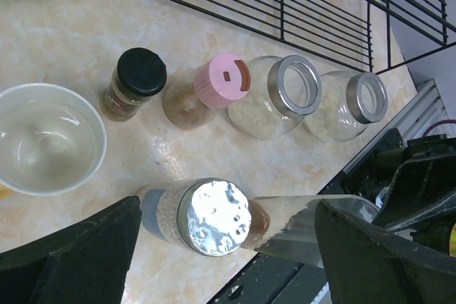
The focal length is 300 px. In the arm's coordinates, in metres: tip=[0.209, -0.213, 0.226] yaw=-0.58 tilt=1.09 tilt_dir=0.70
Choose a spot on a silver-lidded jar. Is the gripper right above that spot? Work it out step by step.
Silver-lidded jar: at (213, 216)
Spot straight below the gripper: (171, 207)
Offset right in the image ≈ 0.028 m
Offset up in the image ≈ -0.006 m
Image right, in the arm's axes = (cos(yaw), sin(yaw)) = (cos(-0.58), sin(-0.58)) = (0.836, -0.548)
Image up, in the arm's axes = (-sin(yaw), cos(yaw)) = (0.548, 0.836)
Move = offset right * image right + offset up * image up = 0.028 * (0.836, -0.548) + (-0.006) * (0.548, 0.836) = (0.020, -0.020) m
Target = tip + move = (0.209, -0.213) + (0.020, -0.020) = (0.229, -0.233) m
Length of the move = sqrt(0.020^2 + (-0.020)^2) = 0.028 m
Lined up (within 0.02 m)? 0.028 >= 0.02, so no
